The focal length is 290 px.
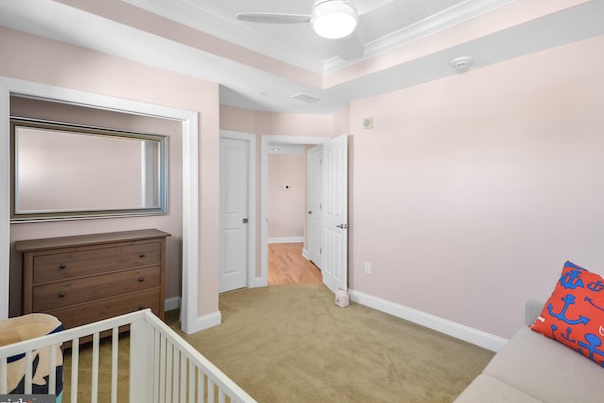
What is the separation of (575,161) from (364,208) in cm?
183

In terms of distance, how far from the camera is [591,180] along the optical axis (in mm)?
1964

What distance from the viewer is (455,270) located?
103 inches

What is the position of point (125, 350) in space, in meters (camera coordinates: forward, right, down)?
(2.38, -1.43, 1.20)

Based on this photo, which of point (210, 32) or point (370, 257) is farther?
point (370, 257)

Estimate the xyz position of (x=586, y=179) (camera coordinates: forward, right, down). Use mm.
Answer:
(1983, 1962, -151)

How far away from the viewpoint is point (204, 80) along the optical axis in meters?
2.74

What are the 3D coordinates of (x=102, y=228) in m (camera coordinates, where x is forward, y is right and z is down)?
(2.82, -1.90, 0.26)

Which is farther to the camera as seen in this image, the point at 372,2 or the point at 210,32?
the point at 210,32

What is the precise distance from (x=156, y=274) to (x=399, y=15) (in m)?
2.93

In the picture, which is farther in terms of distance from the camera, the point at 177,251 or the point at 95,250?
the point at 177,251

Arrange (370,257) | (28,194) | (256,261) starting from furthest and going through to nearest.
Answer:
(256,261) → (370,257) → (28,194)

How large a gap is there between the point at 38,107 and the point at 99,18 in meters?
1.22

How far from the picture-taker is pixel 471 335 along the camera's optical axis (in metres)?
2.50

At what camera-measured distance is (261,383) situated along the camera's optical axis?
78.3 inches

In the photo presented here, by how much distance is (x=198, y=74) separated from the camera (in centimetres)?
262

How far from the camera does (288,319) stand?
296 centimetres

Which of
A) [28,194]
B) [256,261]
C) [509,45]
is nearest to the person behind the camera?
[509,45]

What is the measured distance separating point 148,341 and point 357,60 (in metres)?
2.64

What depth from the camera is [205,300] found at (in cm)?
278

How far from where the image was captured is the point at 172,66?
247 centimetres

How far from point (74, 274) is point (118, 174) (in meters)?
1.07

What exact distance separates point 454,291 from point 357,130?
196 cm
